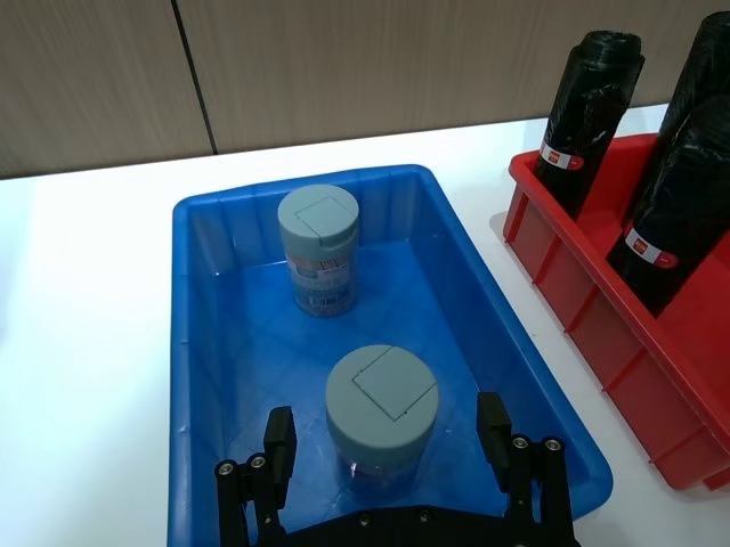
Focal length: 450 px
The true width of the lid at pixel x=381, y=388 is 4.5 centimeters.
The depth of the lid at pixel x=381, y=388 is 19.0 centimeters.
